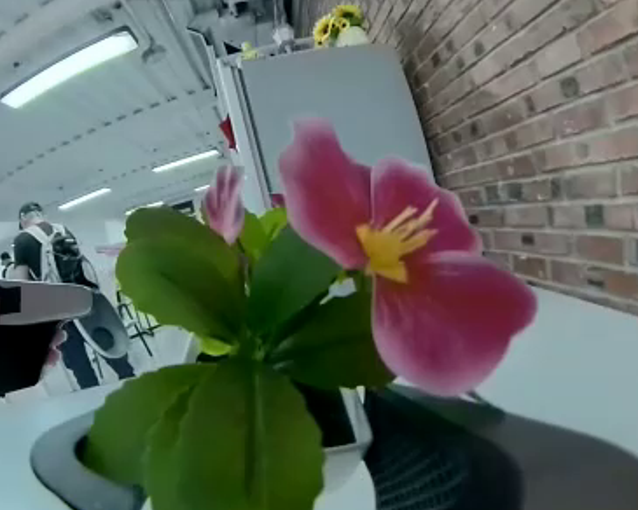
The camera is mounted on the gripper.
(1) Tell me if the spot at pixel (65, 184) is nearer to the camera than 200 cm. (Y/N)
Solution: N
(2) Tell me if the spot at pixel (353, 91) is nearer to the camera than 32 cm. (Y/N)
Solution: N
(3) Tell me if the spot at pixel (348, 114) is nearer to the camera than 100 cm. (Y/N)
Solution: Y
(4) Tell me if the spot at pixel (158, 180) is nearer to the camera than 960 cm. (Y/N)
Solution: Y
(5) Tell me if the spot at pixel (90, 89) is nearer to the camera than 400 cm. (Y/N)
Solution: Y
